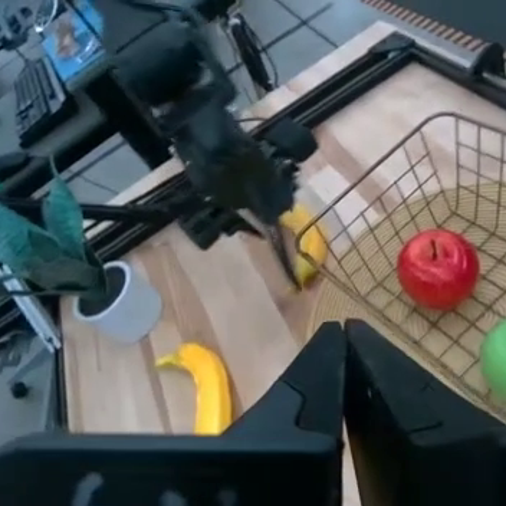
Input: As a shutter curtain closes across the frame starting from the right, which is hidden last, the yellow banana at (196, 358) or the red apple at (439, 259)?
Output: The yellow banana.
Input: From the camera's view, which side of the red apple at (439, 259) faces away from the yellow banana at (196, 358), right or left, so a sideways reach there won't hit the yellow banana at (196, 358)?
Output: Right.
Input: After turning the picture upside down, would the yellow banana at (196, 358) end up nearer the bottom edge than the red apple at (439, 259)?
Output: No.
